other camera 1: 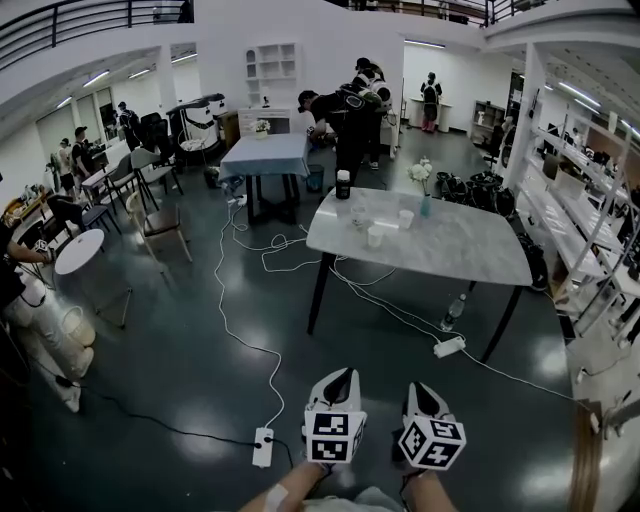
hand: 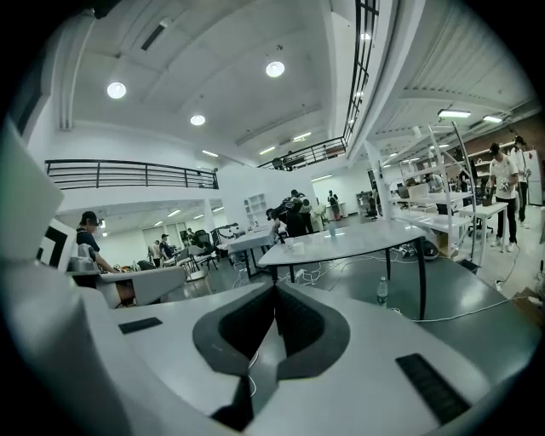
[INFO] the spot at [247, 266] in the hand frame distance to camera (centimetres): 224
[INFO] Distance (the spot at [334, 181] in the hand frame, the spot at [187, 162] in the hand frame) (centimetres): 635
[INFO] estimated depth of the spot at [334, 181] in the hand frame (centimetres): 551
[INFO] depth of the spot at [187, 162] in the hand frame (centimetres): 432
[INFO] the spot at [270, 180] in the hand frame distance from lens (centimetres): 460
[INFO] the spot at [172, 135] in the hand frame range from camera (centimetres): 358
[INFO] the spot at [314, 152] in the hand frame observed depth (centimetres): 551
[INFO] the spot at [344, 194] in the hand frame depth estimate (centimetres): 541
